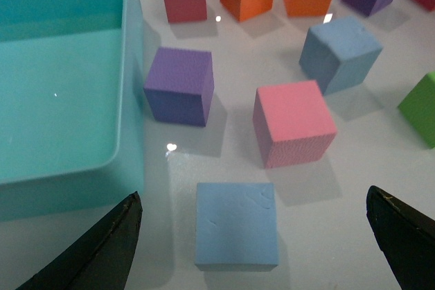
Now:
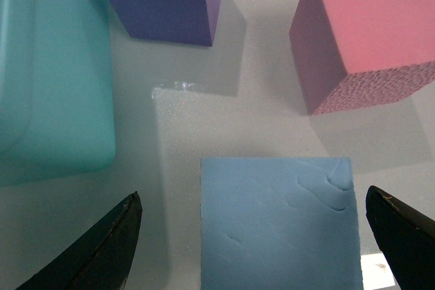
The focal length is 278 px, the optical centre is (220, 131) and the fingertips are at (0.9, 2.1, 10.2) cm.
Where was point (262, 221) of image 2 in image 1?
[227, 214]
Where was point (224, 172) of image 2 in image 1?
[209, 189]
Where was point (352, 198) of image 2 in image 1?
[274, 202]
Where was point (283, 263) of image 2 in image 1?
[238, 234]
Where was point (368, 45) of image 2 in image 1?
[284, 127]
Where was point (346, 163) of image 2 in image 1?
[271, 185]
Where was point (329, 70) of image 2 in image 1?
[267, 140]
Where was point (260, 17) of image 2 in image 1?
[235, 110]
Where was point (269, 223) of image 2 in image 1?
[230, 214]
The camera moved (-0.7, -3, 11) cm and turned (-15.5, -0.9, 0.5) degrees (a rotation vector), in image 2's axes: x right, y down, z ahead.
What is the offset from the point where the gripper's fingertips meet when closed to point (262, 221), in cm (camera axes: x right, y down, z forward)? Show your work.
Match in image 1: (227, 214)
Lens distortion: small
Without the rotation = (227, 214) rotated by (15.5, 0.9, -0.5) degrees = (231, 136)
Disparity in y = 136 - 221 = -85 px
Pixels from centre = 136 - 131 = 5 px
Depth = (focal length × move down - pixels from centre × move ahead) / disparity = (278 × (-3) - 5 × 11) / (-85) = (-834 - 55) / (-85) = -889 / (-85) = 10.5 cm
Right of the camera = (x - centre x) × depth / focal length = (262 - 220) × 10.5 / 278 = 1.6 cm
Down from the camera = (y - centre y) × depth / focal length = (221 - 131) × 10.5 / 278 = 3.4 cm
Offset = (right, down, depth) - fingertips = (1.6, 3.4, 10.5) - (0.9, 2.1, 10.2) = (0.7, 1.3, 0.3) cm
Between the fingers? maybe
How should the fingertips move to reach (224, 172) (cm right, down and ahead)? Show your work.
Match in image 1: (209, 189)
Lens distortion: small
Without the rotation = (209, 189) rotated by (15.5, 0.9, -0.5) degrees = (214, 113)
Disparity in y = 113 - 172 = -59 px
Pixels from centre = 113 - 131 = -18 px
Depth = (focal length × move down - pixels from centre × move ahead) / disparity = (278 × (-3) - (-18) × 11) / (-59) = (-834 - (-198)) / (-59) = -636 / (-59) = 10.8 cm
Right of the camera = (x - centre x) × depth / focal length = (224 - 220) × 10.8 / 278 = 0.2 cm
Down from the camera = (y - centre y) × depth / focal length = (172 - 131) × 10.8 / 278 = 1.6 cm
Offset = (right, down, depth) - fingertips = (0.2, 1.6, 10.8) - (0.9, 2.1, 10.2) = (-0.7, -0.5, 0.6) cm
Between the fingers? maybe
